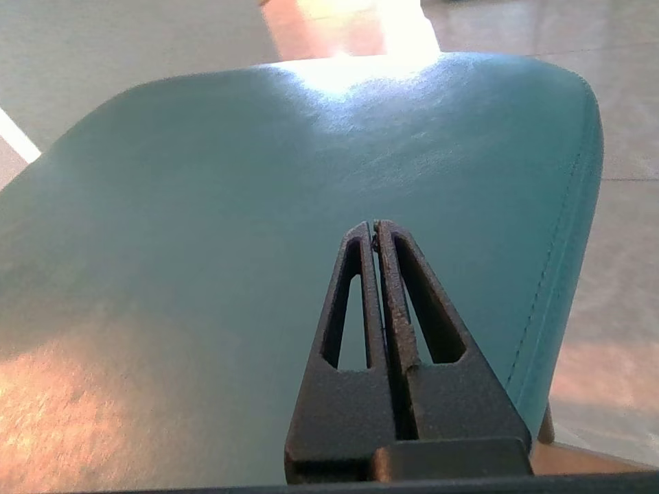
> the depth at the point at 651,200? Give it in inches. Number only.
35.1
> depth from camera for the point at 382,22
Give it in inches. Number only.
75.3
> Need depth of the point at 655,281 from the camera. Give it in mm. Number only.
770
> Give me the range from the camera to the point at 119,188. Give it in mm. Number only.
309
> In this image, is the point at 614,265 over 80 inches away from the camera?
no
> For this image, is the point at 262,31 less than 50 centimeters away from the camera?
no
